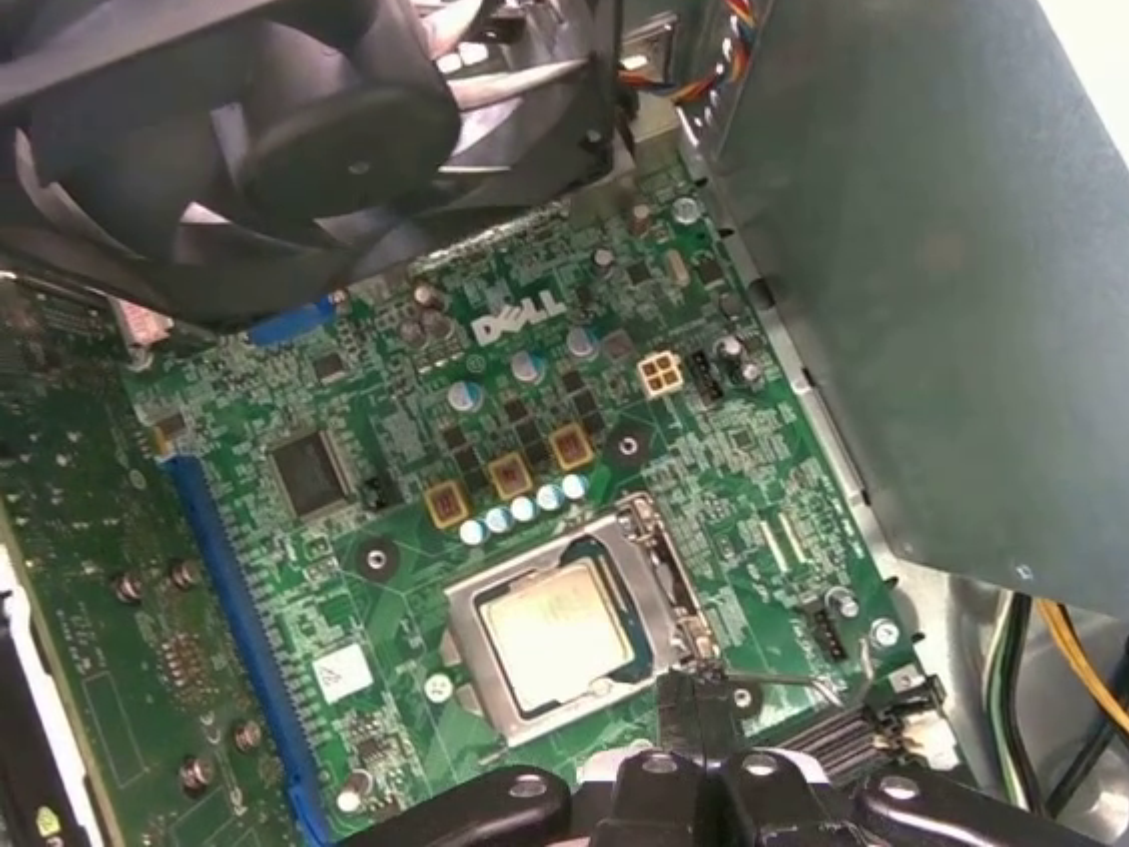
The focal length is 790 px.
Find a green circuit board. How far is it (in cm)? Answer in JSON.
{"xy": [323, 435], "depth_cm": 21.8}
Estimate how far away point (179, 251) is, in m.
0.144
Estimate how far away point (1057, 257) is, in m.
0.109
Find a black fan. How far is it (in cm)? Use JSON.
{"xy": [247, 167], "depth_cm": 11.8}
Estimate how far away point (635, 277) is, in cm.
23.0
